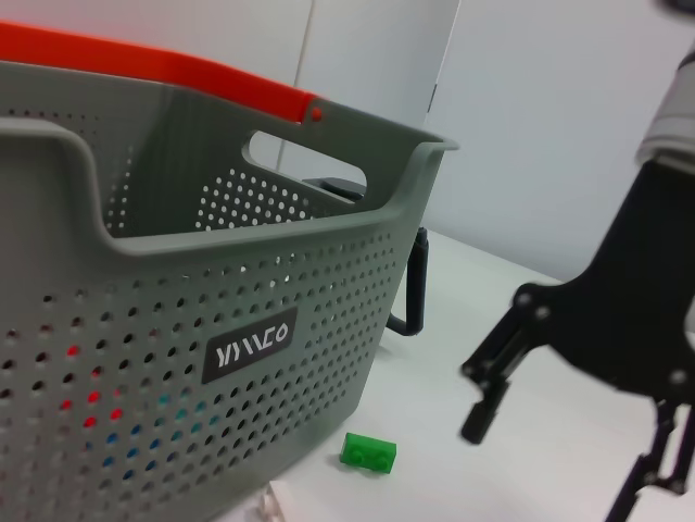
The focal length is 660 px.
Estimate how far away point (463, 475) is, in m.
0.421
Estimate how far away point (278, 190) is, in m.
0.497
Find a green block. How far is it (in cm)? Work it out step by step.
Pixel: (363, 451)
Edges: (343, 447), (395, 459)
Size in pixels = sqrt((395 - 343)^2 + (459 - 447)^2) = 53 px
Actual size ≈ 3.2 cm
Depth = focal length * actual size / size in pixels = 660 * 3.2 / 53 = 39.8 cm
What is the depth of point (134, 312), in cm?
22.6
